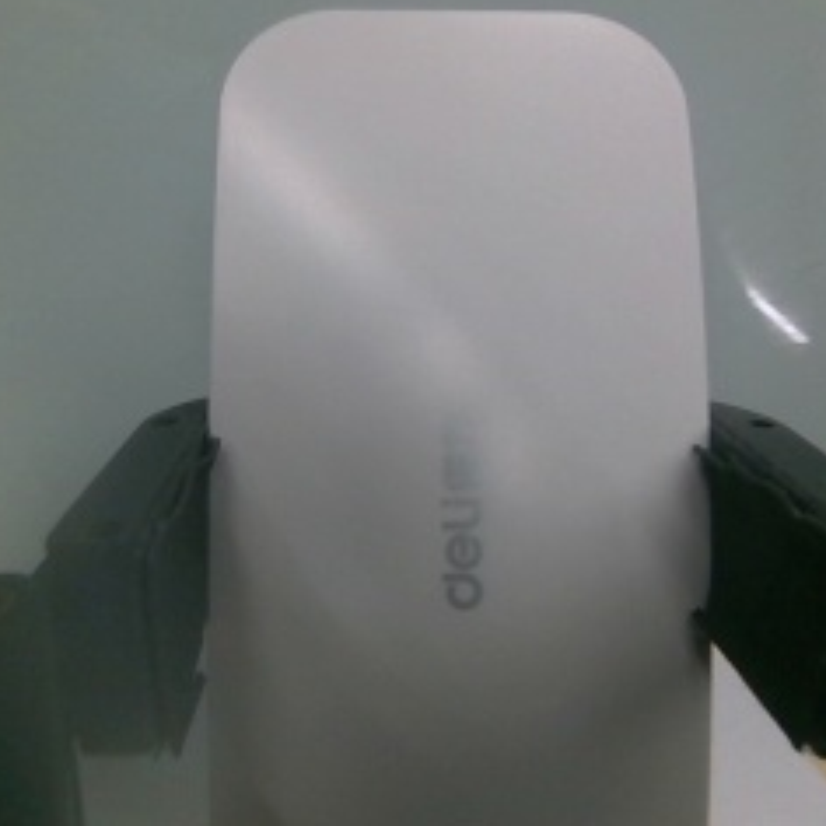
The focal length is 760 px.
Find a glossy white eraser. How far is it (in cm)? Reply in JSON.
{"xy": [460, 397], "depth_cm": 8.7}
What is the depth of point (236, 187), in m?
0.093
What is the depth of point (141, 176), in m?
0.158
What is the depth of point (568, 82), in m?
0.094
